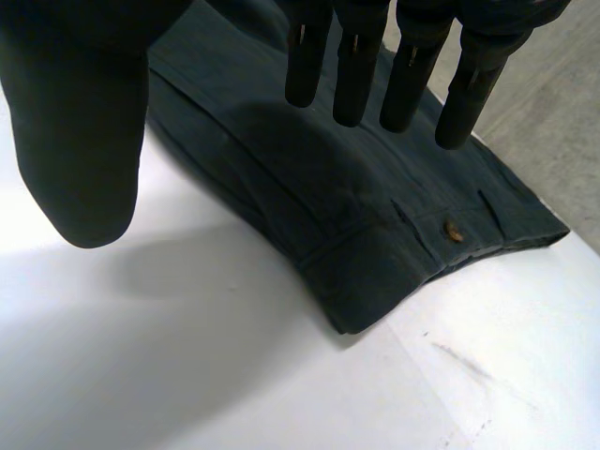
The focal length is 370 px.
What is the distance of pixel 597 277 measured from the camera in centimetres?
44.7

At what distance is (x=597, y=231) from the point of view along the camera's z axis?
0.56 meters

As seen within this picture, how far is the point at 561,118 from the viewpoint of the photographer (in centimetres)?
57.4

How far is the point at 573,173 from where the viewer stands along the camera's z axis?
571mm

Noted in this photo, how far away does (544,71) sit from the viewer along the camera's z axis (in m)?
0.58

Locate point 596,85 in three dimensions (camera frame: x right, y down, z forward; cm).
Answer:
(44.3, -20.1, 54.0)

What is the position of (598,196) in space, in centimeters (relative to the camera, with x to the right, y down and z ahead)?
(45.6, -3.9, 55.3)

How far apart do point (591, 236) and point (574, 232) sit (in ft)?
0.07

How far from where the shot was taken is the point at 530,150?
23.97 inches

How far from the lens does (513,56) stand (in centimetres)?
61.0

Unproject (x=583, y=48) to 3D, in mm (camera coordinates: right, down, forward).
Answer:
(428, -259, 546)

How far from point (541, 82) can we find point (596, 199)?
0.665 feet

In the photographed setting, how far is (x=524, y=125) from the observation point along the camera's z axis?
61.0 centimetres

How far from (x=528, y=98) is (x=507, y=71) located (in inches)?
2.34

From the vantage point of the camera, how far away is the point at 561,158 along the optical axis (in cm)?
58.0
